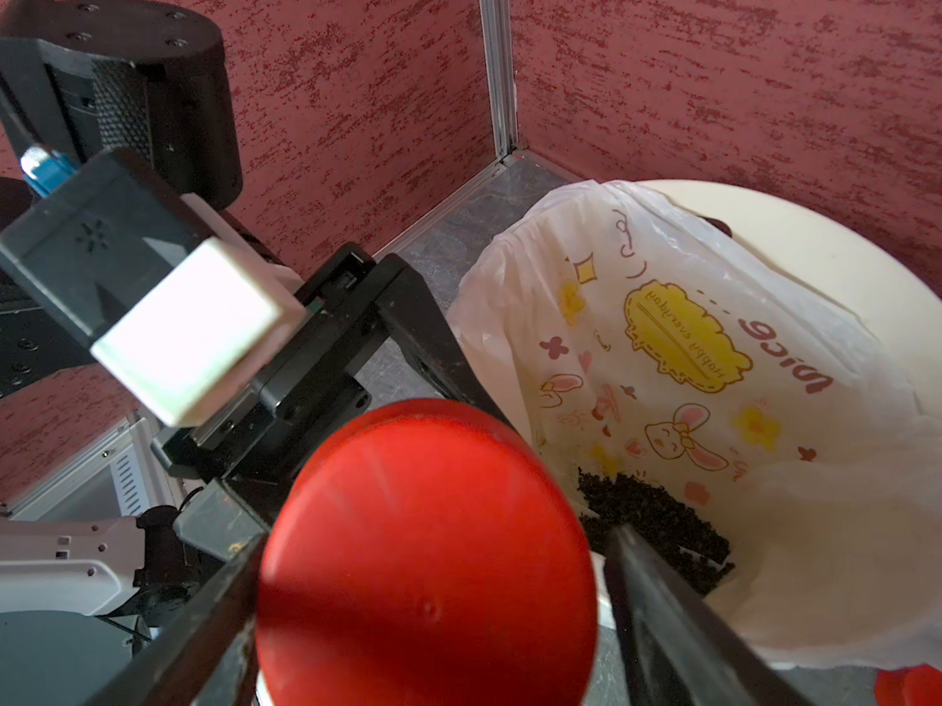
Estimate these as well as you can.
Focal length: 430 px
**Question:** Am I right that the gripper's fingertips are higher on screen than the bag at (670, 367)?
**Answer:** No.

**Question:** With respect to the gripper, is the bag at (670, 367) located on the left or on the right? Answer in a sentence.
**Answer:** The lateral correction needed for the bag at (670, 367) is to the right.

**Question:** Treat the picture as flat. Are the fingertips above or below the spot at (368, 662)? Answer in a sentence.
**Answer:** In the picture, the fingertips are above the spot at (368, 662).

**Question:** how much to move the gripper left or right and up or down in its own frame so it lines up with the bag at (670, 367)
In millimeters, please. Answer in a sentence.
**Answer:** The in-plane displacement from the gripper axis to the bag at (670, 367) amounts to 194 mm right and 107 mm down.

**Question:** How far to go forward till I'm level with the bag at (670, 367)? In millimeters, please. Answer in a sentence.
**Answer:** Counting only the direction the gripper points, the bag at (670, 367) is ahead of the jaw tips by 244 mm.

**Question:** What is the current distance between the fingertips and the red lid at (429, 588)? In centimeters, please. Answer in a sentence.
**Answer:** The gap from the gripper tips to the red lid at (429, 588) is around 2.1 cm.

